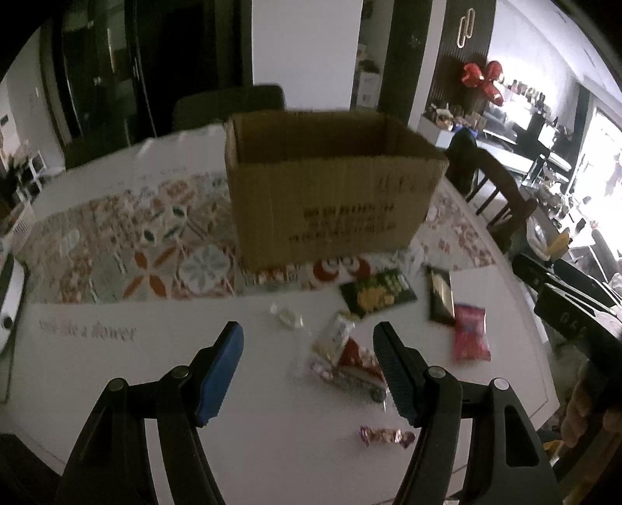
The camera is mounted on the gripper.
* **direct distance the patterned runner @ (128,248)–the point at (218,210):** 16.7 cm
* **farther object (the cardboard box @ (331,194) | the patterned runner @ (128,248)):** the patterned runner
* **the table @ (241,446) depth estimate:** 17.4 cm
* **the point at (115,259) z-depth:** 29.4 cm
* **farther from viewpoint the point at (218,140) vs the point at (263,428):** the point at (218,140)
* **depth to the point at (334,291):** 28.3 cm
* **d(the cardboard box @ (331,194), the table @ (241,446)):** 25.8 cm
